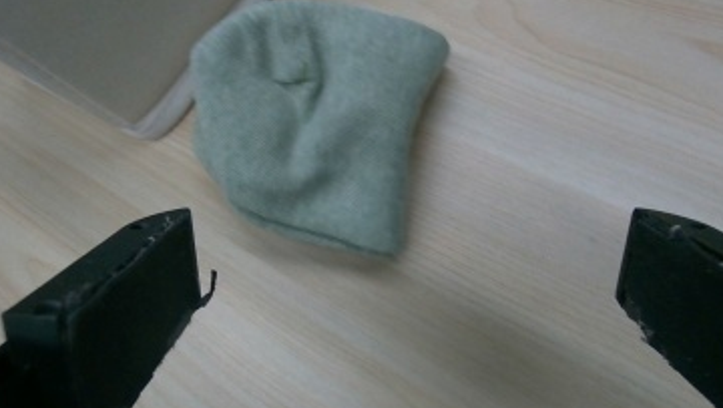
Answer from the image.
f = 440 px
If the white bin @ (95, 25) stays put, which way does the folded grey-green cloth @ (320, 123) go to reach it, right or left?

Left

Which way, up or down in the image, would the white bin @ (95, 25) have to slide to end up at the folded grey-green cloth @ (320, 123)?

Down

Is the folded grey-green cloth @ (320, 123) wider than a width of 30 millimetres? Answer yes or no.

Yes

